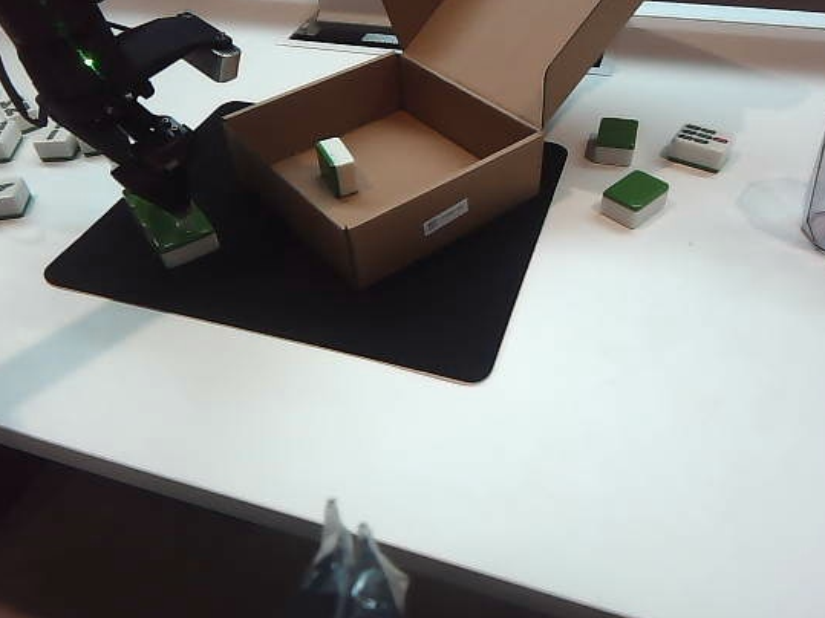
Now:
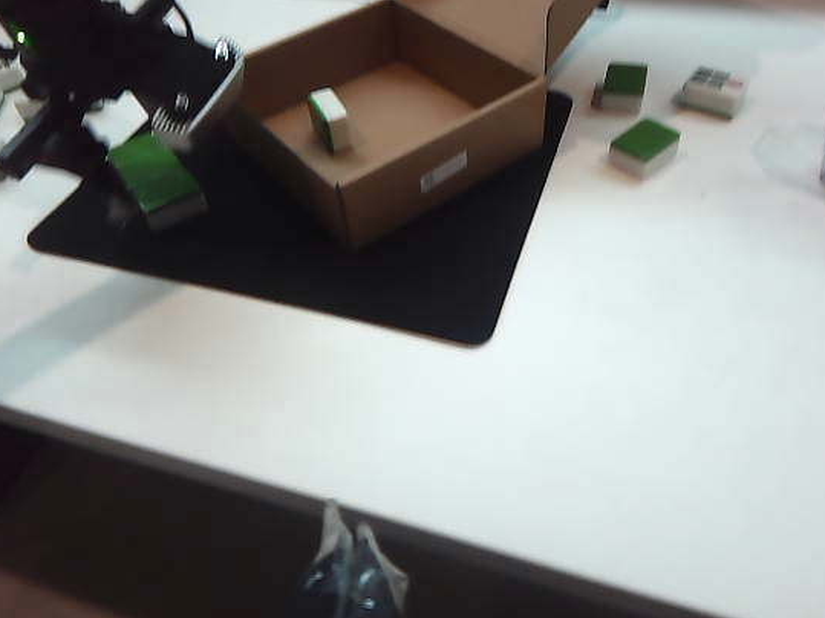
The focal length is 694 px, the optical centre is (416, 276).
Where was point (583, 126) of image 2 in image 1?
[577, 176]
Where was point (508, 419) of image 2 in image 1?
[506, 453]
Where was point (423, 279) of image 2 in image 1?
[424, 317]
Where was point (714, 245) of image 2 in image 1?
[701, 291]
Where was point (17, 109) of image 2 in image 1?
[36, 149]
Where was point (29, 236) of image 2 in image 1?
[46, 271]
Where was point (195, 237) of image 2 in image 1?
[206, 274]
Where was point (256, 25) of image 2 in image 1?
[265, 74]
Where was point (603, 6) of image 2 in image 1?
[597, 65]
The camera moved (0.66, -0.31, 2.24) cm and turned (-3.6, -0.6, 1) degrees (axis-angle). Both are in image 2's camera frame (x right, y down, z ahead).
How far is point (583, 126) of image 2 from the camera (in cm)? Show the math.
Match in image 1: (577, 176)
Lens distortion: small
Corrected for the turn = (577, 176) rotated by (3.6, 0.6, -1) degrees = (584, 128)
Shift in y = 128 - 126 = 2 px, too small to triangulate
Depth by eye ≈ 57.3 cm
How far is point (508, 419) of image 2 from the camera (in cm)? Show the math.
Match in image 1: (506, 453)
Lens distortion: small
Corrected for the turn = (506, 453) rotated by (3.6, 0.6, -1) degrees = (515, 406)
Shift in y = 406 - 419 = -13 px
Pixels from centre = 406 - 276 = 130 px
Depth = (focal length · move down - pixels from centre · move ahead) / shift = (694 · (-0.31) - 130 · 2.24) / (-13) = (-215.14 - 291.2) / (-13) = -506.34 / (-13) = 38.9 cm
